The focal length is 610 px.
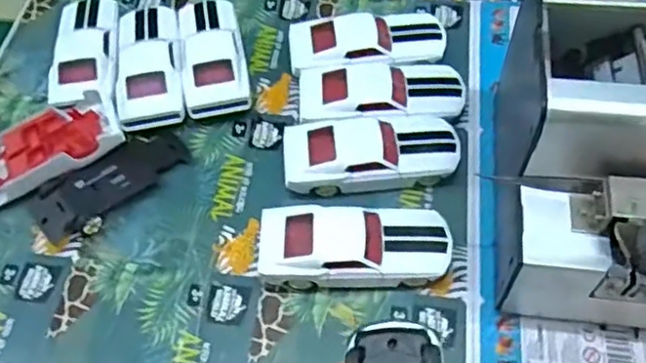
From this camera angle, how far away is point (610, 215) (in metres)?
0.333

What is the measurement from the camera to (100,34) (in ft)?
1.737

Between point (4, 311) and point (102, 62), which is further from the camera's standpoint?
point (102, 62)

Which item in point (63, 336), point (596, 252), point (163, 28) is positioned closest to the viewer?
point (596, 252)

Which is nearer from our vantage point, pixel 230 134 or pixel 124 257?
pixel 124 257

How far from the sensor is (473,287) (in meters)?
0.417

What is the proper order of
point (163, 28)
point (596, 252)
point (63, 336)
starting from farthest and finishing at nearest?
point (163, 28)
point (63, 336)
point (596, 252)

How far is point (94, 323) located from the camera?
1.385ft

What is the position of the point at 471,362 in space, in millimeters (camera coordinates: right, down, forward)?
(96, 116, 391)

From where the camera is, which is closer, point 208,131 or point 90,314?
point 90,314

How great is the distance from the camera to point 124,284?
1.424 ft

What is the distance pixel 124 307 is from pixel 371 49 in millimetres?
276

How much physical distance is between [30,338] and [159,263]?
3.83 inches

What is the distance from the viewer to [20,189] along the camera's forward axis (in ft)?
1.510

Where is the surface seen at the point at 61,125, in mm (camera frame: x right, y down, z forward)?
(-204, -44, 476)

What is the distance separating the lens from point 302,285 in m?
0.425

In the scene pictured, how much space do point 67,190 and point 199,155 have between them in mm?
101

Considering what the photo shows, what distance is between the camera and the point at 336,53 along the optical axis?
0.495m

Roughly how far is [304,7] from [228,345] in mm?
320

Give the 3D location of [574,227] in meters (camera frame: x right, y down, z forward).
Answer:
(0.144, 0.027, 0.350)

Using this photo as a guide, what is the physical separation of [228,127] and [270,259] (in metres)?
0.142

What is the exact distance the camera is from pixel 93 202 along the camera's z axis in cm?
45.5

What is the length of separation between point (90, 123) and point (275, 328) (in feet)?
0.715
